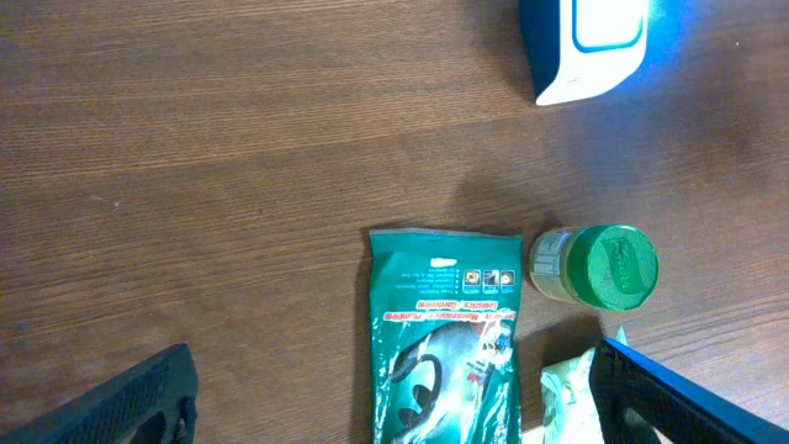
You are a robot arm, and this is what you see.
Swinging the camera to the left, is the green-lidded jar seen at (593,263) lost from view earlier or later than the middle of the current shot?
earlier

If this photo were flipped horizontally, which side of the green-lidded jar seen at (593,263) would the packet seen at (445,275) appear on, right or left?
right

